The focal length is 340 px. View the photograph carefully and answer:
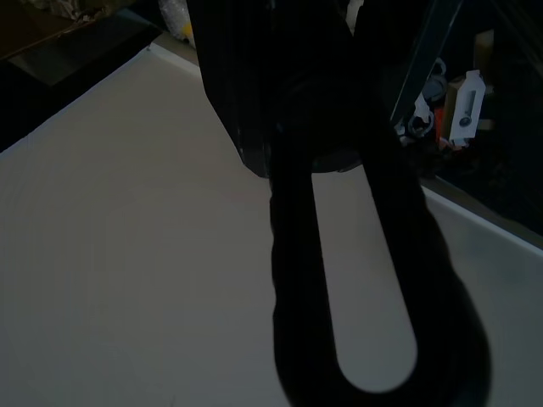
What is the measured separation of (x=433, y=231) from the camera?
6.2cm

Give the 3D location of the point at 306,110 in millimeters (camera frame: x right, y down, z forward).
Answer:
(7, -17, 65)

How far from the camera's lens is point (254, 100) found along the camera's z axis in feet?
0.229

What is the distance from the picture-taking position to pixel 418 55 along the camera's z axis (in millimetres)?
68

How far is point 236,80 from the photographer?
68mm

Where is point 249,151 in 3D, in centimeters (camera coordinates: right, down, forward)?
(-0.5, -1.1, 8.2)

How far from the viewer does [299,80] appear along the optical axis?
62 mm

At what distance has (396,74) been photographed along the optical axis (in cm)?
6.9

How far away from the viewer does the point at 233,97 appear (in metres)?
0.071

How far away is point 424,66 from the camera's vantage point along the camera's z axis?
2.79 inches

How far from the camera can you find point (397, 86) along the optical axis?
71 mm
